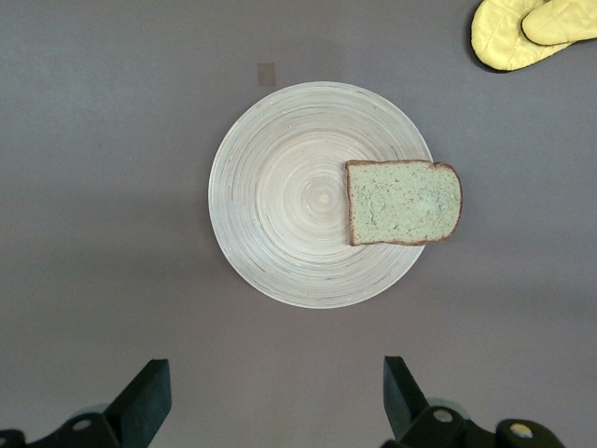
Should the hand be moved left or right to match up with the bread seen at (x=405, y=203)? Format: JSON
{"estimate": "right"}
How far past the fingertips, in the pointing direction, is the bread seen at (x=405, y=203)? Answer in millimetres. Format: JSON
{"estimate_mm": 306}
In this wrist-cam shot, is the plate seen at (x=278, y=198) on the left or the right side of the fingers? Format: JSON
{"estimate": "left"}
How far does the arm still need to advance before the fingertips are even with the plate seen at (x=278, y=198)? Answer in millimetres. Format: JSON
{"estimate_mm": 349}
